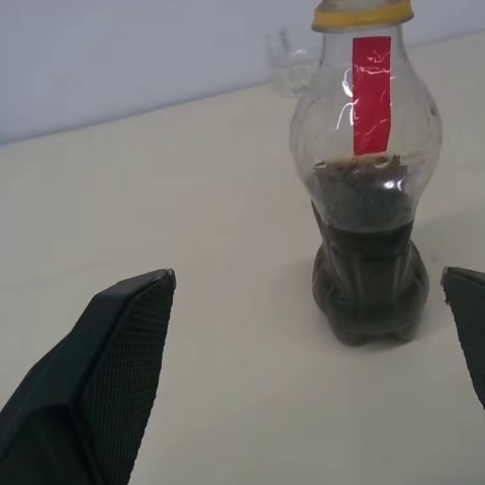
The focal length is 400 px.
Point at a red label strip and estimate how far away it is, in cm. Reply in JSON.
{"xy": [371, 51], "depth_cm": 13.4}
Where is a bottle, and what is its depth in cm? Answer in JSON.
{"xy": [366, 123], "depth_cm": 14.5}
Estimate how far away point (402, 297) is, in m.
0.18
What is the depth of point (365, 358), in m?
0.20
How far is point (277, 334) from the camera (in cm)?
21.6
